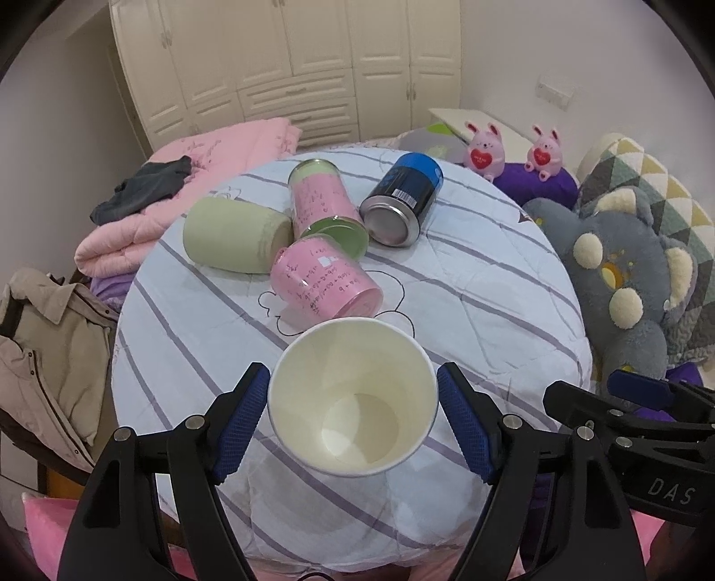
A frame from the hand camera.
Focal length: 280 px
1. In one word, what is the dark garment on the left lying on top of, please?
Quilt
2. Distance of the striped white cloth at (491, 276) from the lens? I need it in inches. Roughly is fine.
10 in
3. Distance of the green cup at (232, 241) from the lens? I need it in inches. Roughly is fine.
9 in
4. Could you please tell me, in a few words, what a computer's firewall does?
Filters network traffic
5. Depth of the pink-and-green tin at (321, 201) from the viewer? I need it in inches. Roughly is fine.
9 in
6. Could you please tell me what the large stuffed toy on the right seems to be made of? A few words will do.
Soft plush fabric
7. Figure out whether the pink cup at (326, 281) or the white paper cup at (353, 398) is nearer the camera.
The white paper cup
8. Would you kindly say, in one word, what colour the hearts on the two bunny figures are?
Red
